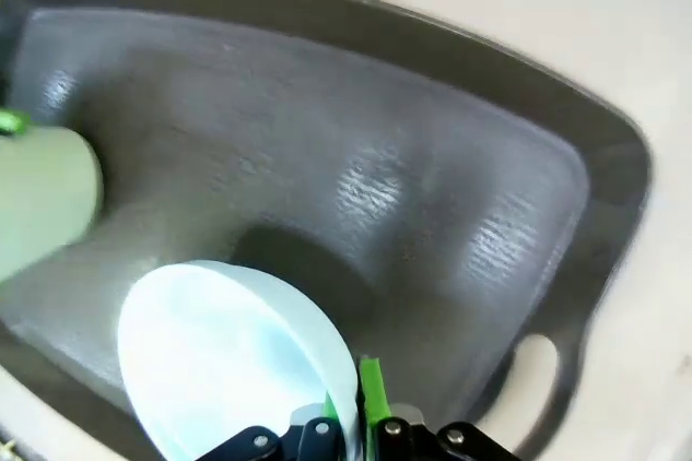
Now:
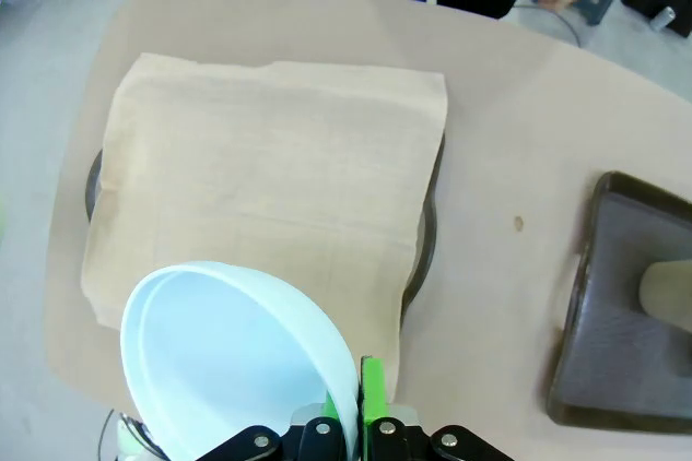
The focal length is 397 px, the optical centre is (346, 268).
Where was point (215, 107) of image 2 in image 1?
[116, 30]
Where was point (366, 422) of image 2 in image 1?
on the gripper
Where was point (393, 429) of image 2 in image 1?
on the gripper
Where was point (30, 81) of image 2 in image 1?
out of view
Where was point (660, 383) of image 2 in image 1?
out of view
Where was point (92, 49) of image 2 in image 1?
out of view
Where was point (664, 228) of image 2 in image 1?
out of view
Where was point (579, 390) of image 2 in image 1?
out of view
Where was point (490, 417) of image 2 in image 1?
out of view
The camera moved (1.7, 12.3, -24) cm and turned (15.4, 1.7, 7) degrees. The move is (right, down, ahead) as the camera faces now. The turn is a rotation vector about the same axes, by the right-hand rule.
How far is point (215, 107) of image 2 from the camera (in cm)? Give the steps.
Same point in image 1: (116, 30)
Lens distortion: too large to triangulate
Depth by eye: about 41.2 cm
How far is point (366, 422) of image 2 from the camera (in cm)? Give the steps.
Same point in image 1: it moves with the camera, so can't triangulate
Depth by eye: about 11.0 cm
